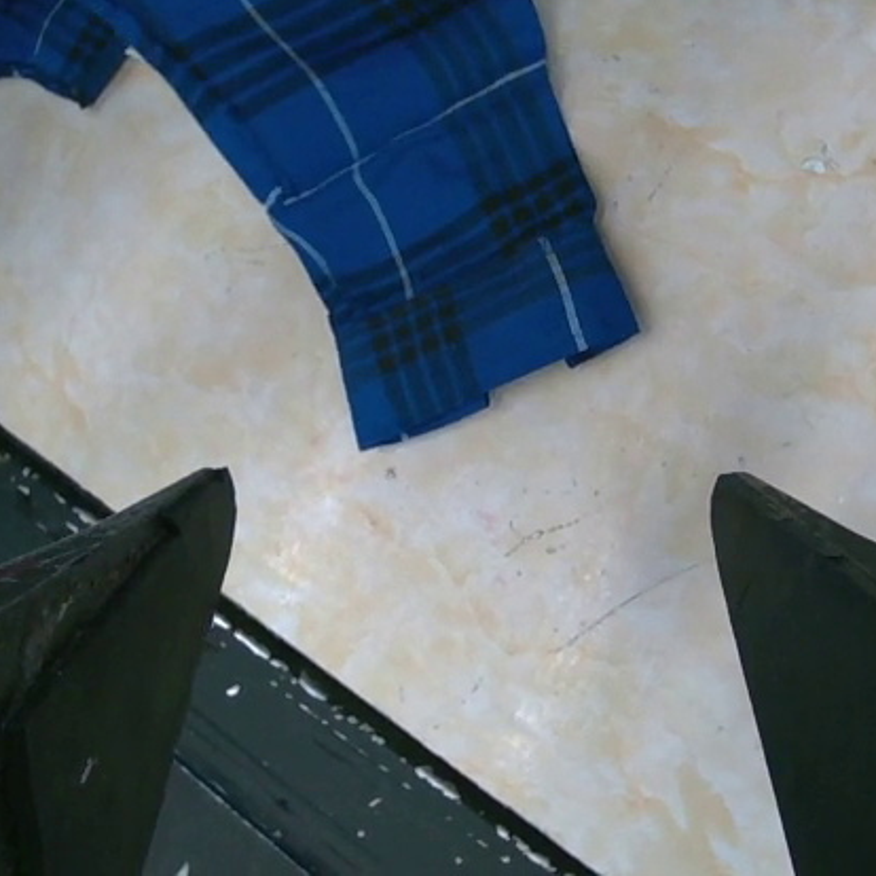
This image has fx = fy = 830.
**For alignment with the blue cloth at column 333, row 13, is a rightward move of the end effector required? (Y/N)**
N

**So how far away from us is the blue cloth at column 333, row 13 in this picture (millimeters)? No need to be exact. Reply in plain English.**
The blue cloth at column 333, row 13 sits about 314mm away.

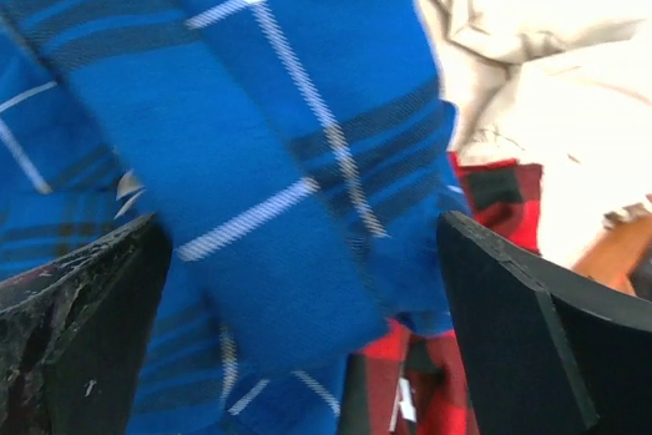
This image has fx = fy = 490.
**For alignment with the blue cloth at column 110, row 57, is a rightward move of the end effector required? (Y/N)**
N

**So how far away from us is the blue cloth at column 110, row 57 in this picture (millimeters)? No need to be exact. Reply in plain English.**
The blue cloth at column 110, row 57 sits about 116mm away.

